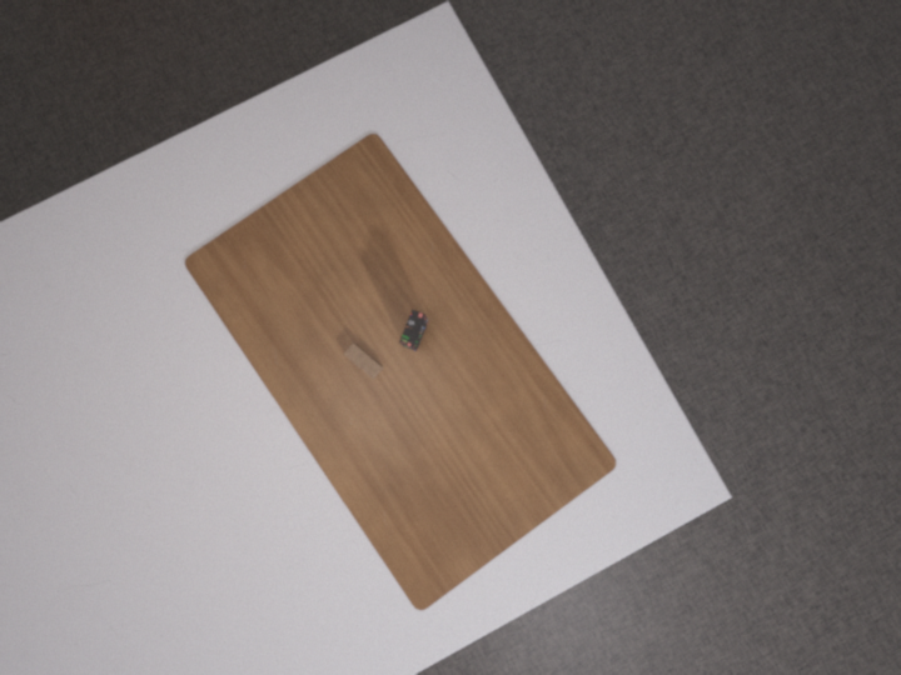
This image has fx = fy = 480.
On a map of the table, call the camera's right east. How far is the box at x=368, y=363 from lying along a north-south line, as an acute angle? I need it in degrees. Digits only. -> 49
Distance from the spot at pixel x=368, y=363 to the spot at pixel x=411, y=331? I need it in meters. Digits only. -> 0.09
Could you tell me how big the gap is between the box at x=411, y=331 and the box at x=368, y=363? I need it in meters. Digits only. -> 0.04
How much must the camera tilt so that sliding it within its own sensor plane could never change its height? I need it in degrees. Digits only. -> 6
